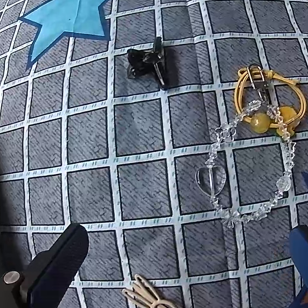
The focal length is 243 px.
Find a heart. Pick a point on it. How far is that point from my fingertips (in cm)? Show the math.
Where the fingertips would meet: at (187, 219), depth ≈ 13.1 cm
Heart: at (204, 181), depth ≈ 15.7 cm
Forward = object depth - fingertip depth = 15.7 - 13.1 = 2.6 cm
Right of the fingertips ≈ 1.1 cm
Down from the fingertips ≈ -1.8 cm
Straight-line distance = √(forward² + right² + down²) = √(2.6² + 1.1² + (-1.8)²) = 3.3 cm
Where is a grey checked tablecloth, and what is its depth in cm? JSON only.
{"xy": [138, 139], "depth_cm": 16.5}
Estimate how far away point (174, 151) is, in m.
0.161
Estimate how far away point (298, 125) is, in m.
0.162
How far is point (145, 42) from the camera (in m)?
0.176
